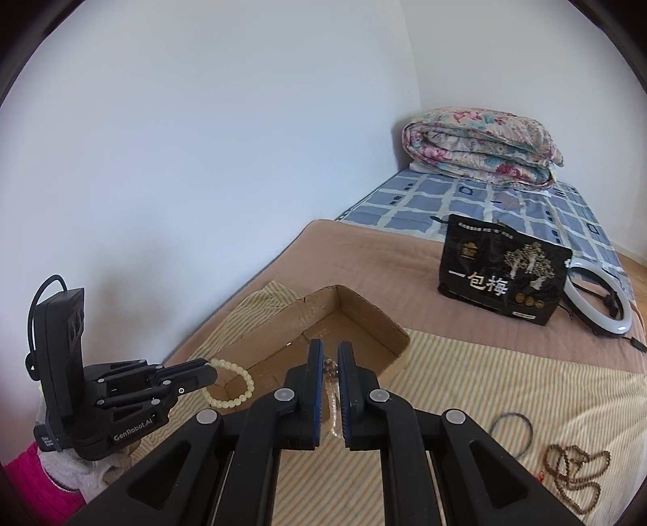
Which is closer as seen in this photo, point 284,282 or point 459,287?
point 459,287

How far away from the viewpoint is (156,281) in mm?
387

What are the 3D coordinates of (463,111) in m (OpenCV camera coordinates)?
(0.579, -0.714, 0.746)

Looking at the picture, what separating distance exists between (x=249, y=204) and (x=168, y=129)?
0.248 metres

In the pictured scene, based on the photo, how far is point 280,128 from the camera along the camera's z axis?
50.6 centimetres

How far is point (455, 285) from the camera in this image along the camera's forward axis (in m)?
0.398

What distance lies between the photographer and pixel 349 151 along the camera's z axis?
2.453ft

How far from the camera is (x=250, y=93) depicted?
1.335 feet

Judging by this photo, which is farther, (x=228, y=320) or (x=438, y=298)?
(x=228, y=320)

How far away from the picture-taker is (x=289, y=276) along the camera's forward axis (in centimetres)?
54.4

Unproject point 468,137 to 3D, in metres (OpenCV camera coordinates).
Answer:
(0.596, -0.599, 0.786)

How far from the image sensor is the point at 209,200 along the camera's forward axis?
0.432 meters

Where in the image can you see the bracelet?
(231, 384)

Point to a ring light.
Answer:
(599,304)

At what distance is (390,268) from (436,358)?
0.231 m

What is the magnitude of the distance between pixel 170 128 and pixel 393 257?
0.526 m

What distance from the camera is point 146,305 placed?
0.379 meters

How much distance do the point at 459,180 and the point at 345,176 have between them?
534mm

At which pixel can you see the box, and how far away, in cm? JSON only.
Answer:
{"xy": [356, 320], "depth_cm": 40.2}

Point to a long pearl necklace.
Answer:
(334, 405)
